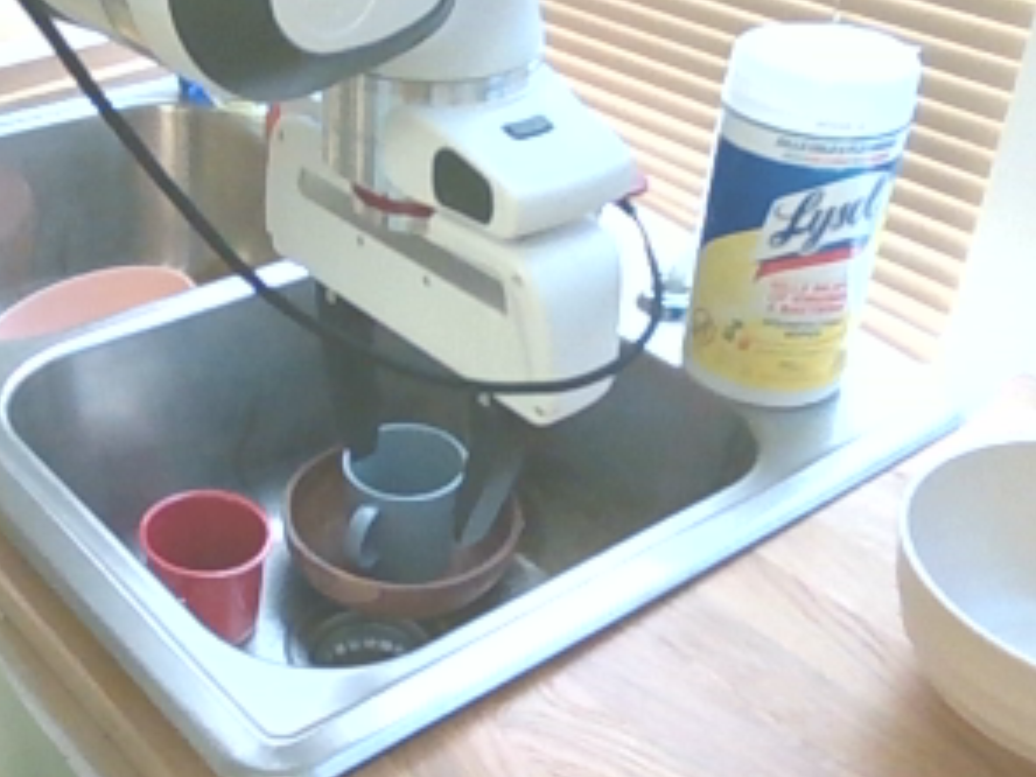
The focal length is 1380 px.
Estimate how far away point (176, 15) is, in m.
0.427
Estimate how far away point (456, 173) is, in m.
0.504
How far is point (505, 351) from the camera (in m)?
0.542
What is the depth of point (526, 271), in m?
0.504
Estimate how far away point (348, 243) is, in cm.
60.8
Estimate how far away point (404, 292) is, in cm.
58.5
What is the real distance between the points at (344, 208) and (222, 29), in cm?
18.5
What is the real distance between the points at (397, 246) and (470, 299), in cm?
4.8
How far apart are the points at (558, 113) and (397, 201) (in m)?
0.071
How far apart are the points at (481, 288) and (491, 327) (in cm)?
1.6
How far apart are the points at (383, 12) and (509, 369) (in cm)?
15.6
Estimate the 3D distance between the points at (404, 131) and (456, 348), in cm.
9.7
